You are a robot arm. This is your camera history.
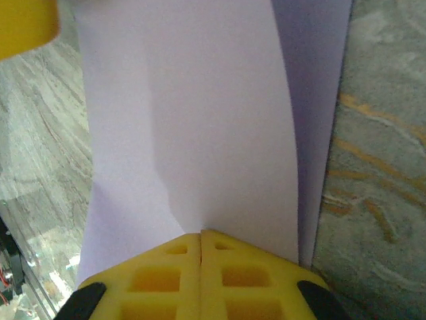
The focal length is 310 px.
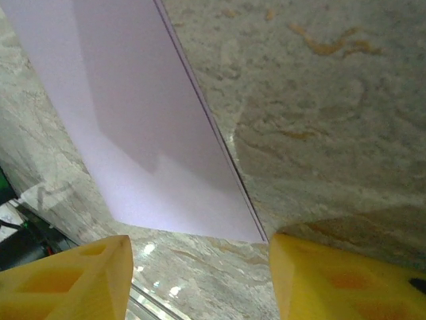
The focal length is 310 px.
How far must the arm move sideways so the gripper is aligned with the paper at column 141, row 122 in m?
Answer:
left 0.021 m
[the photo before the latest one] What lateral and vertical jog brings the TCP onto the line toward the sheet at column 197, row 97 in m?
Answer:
left 0.001 m; up 0.045 m
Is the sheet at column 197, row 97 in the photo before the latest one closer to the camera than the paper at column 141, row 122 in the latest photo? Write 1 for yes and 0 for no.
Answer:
1
